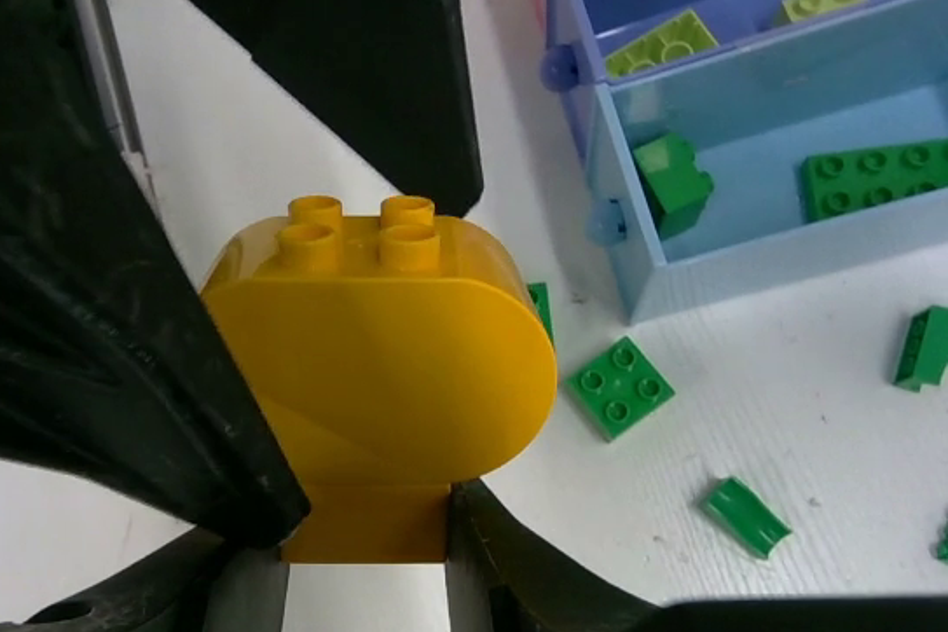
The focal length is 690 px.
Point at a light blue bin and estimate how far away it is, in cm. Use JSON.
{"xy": [852, 79], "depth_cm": 27.9}
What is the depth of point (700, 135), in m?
0.296
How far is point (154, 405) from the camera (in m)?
0.077
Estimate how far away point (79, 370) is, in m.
0.075
